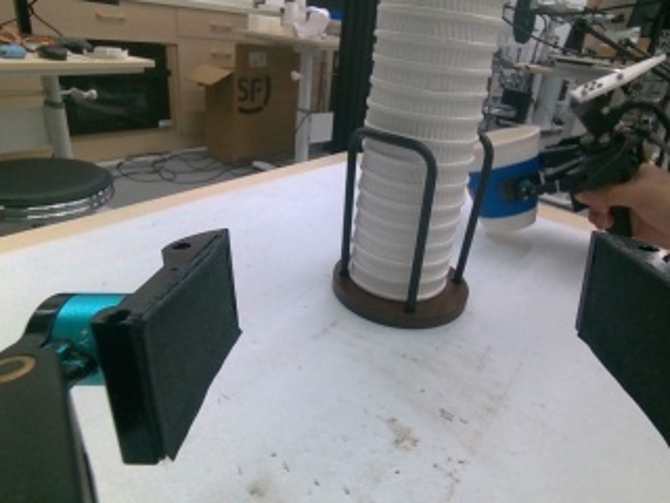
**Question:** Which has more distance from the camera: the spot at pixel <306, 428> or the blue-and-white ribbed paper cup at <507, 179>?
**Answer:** Probably the blue-and-white ribbed paper cup at <507, 179>.

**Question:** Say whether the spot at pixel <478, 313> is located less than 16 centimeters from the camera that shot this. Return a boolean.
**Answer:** False

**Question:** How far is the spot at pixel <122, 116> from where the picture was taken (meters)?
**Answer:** About 2.524 meters.

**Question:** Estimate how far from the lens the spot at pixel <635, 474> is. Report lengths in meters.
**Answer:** 0.220 meters.

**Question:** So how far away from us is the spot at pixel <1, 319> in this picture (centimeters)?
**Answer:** I'd estimate 29.7 centimeters.

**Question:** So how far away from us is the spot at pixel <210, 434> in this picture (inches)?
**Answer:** Close to 9.0 inches.

